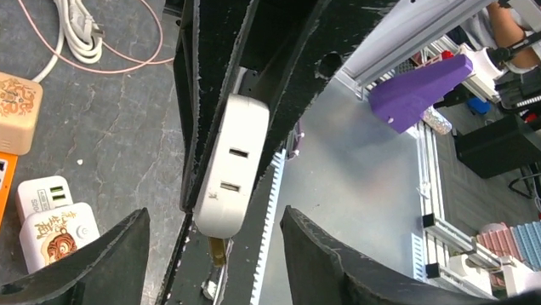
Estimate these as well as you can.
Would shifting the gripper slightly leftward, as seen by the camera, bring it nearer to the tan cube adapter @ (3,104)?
yes
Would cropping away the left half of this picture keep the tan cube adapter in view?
no
